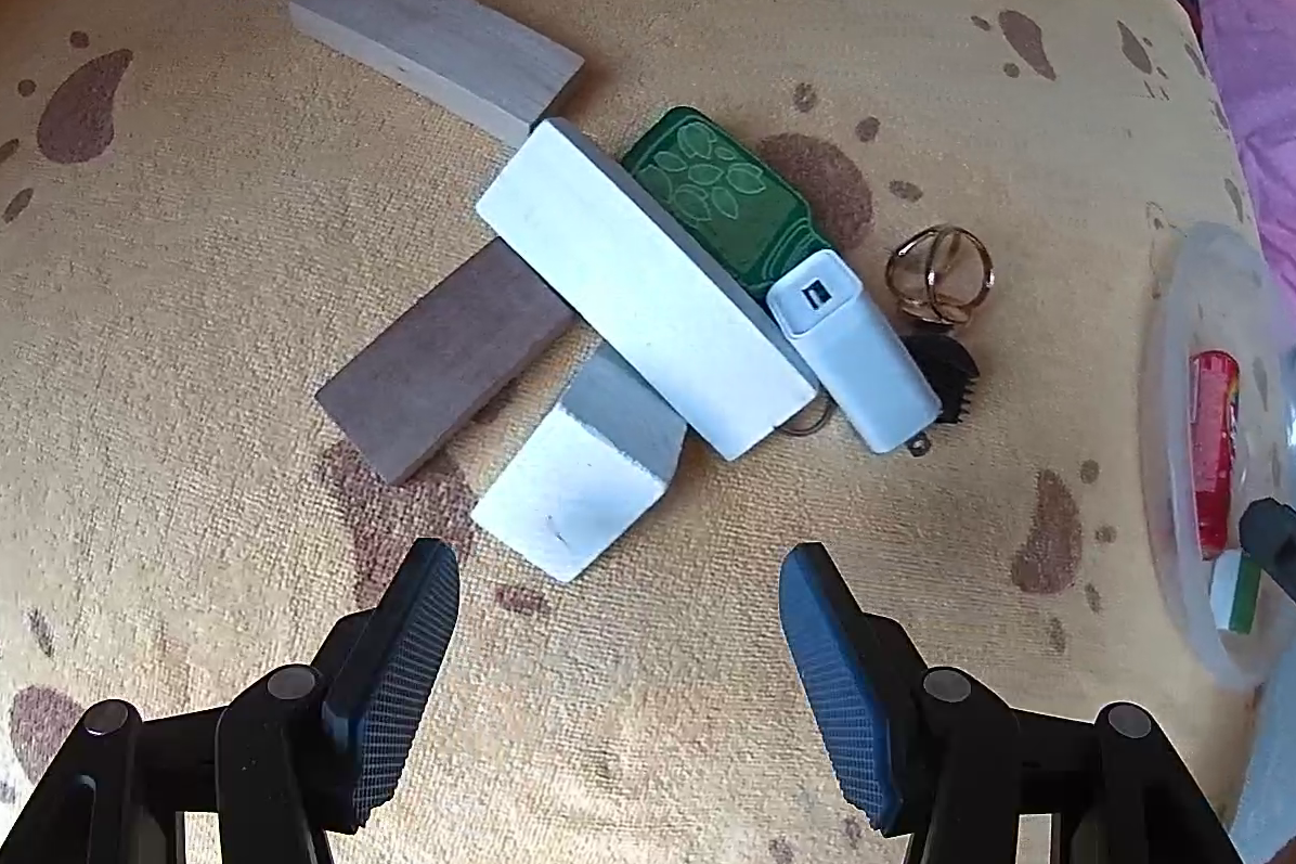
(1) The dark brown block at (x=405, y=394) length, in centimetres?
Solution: Approx. 6 centimetres.
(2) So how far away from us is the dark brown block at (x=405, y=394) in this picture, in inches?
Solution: Approx. 6 inches.
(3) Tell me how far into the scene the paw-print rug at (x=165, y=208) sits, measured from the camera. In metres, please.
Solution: Approx. 0.15 metres.
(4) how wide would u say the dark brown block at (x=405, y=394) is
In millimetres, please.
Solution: Approx. 29 millimetres.
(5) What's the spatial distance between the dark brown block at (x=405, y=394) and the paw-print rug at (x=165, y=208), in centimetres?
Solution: Approx. 9 centimetres.
